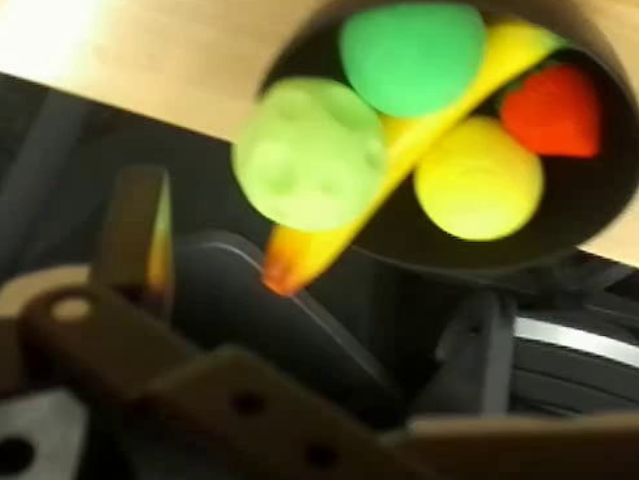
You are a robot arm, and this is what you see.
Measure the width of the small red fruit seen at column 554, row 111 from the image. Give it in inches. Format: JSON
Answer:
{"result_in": 1.8}
